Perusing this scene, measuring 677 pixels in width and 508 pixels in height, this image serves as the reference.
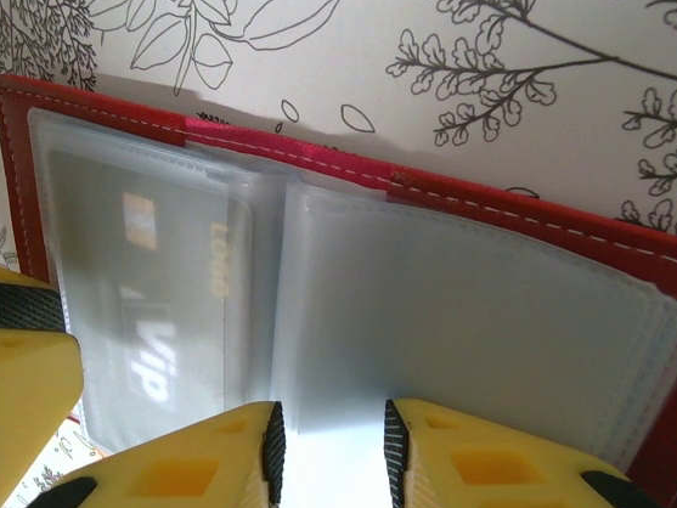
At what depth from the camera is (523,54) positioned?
66 mm

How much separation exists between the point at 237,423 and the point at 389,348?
0.029 m

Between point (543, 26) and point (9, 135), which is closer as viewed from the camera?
point (543, 26)

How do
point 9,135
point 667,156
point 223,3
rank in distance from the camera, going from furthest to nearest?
point 9,135
point 223,3
point 667,156

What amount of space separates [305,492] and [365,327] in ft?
0.162

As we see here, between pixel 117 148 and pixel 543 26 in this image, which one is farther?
pixel 117 148

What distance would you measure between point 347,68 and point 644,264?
0.177ft

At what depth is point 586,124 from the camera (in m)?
0.066

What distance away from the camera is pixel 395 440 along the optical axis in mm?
84

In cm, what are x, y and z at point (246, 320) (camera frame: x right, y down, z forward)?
(-1.9, 1.3, 9.5)

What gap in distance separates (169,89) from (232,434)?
0.068 meters

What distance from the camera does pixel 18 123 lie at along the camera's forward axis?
0.364 feet

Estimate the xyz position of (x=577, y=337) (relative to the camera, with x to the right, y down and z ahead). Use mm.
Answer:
(37, 13, 73)

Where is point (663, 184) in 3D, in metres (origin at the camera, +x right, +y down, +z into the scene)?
(0.044, -0.010, 0.065)

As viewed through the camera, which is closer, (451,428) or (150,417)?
(451,428)

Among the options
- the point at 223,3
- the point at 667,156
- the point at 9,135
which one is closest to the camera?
the point at 667,156

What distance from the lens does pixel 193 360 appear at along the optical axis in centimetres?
10.5

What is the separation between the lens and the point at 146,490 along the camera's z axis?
0.209 ft

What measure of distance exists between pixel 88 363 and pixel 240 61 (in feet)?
0.292

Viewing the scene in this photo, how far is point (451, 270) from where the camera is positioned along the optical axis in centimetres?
7.7

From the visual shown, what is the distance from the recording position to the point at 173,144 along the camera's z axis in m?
0.093

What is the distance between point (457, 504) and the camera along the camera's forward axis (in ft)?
0.186

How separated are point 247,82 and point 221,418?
60 mm
